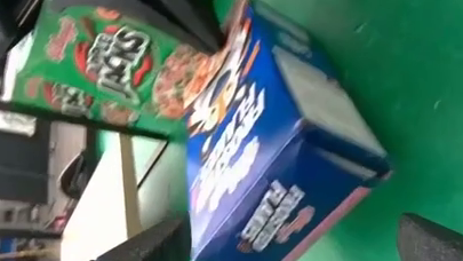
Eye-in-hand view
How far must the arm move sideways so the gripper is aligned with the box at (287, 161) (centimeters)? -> 0.2 cm to the left
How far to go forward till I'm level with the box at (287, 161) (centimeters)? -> about 1.4 cm
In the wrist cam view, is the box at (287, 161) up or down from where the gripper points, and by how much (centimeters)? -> 1.6 cm up
